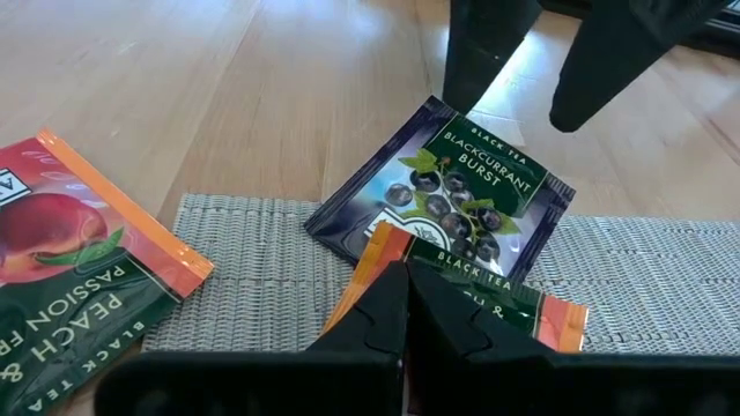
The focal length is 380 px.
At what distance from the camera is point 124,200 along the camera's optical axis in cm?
10.5

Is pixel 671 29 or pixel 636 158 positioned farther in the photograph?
pixel 636 158

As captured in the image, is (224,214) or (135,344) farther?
(224,214)

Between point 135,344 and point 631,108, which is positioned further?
point 631,108

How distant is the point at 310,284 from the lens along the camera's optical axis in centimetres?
10.4

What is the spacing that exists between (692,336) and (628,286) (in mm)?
23

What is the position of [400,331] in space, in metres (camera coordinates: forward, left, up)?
(0.064, -0.005, -0.020)

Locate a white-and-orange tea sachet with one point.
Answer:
(491, 305)

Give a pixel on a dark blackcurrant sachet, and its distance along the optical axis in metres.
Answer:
(470, 184), 0.131 metres

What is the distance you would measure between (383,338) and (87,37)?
0.171 meters

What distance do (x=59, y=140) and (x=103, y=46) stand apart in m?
0.058

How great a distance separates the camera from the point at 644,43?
0.114m

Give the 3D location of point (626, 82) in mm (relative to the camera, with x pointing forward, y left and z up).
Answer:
(119, -81, 41)

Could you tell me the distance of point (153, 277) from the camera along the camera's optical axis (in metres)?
0.094

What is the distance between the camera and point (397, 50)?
0.649 feet

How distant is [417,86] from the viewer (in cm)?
18.3

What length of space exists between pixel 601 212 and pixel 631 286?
1.30 inches

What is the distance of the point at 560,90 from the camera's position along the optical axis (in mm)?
117

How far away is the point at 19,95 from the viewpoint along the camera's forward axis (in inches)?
4.87
